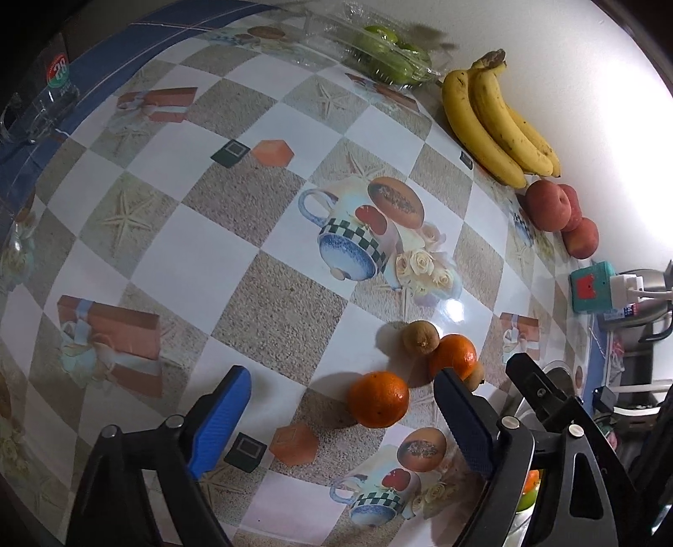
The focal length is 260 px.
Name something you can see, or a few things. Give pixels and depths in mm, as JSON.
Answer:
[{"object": "checked tablecloth", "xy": [236, 261], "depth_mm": 148}, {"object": "small brown fruit", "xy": [421, 337], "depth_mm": 161}, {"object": "orange", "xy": [379, 399], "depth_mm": 135}]

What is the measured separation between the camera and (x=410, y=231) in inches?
7.66

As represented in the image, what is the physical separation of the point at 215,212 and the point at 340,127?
5.05 inches

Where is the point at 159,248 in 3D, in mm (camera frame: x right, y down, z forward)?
(-114, -30, 131)

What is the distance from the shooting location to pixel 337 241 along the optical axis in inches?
6.79

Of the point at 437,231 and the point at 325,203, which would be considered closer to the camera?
the point at 325,203

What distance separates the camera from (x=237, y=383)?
0.348 ft

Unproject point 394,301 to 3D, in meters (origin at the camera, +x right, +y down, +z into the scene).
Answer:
(0.038, 0.004, 0.182)

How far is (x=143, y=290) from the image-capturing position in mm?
125

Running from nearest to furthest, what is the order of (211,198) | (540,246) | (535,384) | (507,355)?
(535,384), (211,198), (507,355), (540,246)

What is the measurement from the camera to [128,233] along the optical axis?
4.87 inches

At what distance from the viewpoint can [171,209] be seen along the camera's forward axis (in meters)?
0.137

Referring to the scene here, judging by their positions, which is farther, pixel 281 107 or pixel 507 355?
pixel 507 355

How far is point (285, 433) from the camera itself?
0.464ft

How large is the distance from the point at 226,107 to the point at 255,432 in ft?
0.802

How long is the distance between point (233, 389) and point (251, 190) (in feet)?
0.414

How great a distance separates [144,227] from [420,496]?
294 mm

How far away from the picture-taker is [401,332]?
7.07 inches
